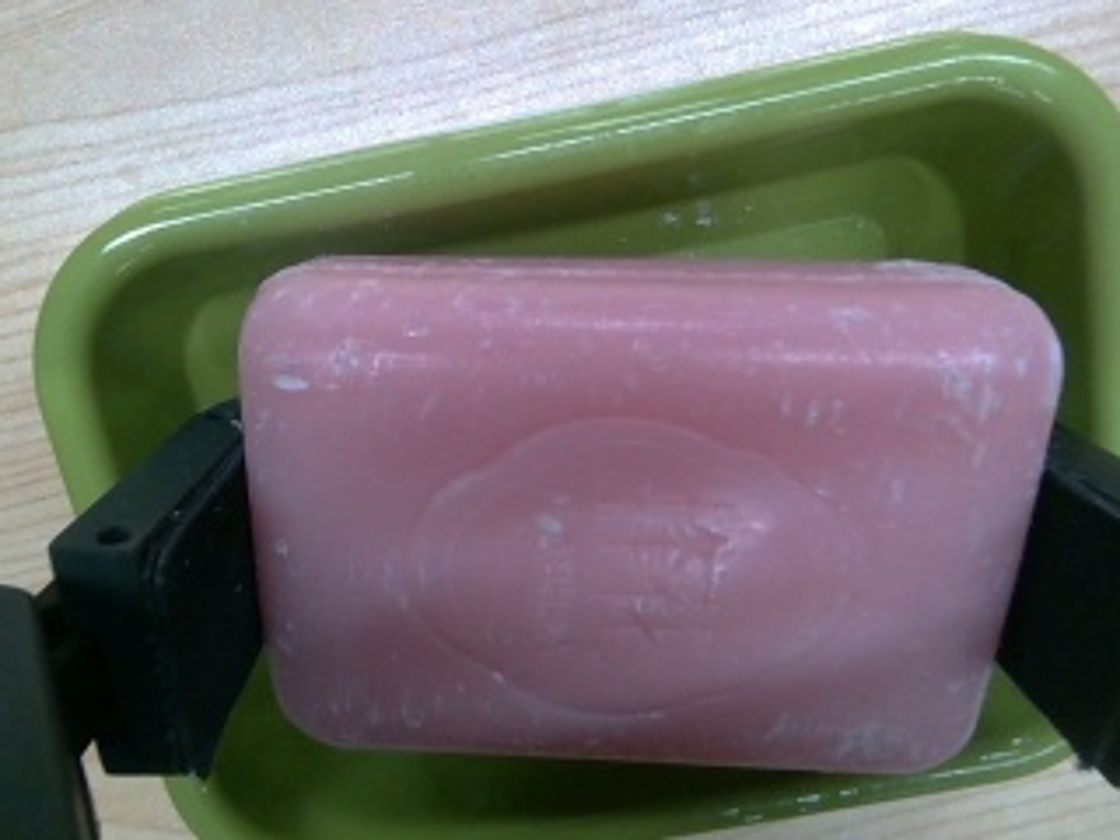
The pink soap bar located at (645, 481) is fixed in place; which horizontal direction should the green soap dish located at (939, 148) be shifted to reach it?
left
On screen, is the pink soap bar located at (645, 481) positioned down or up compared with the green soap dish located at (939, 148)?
down
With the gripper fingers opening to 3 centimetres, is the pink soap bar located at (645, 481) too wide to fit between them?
yes
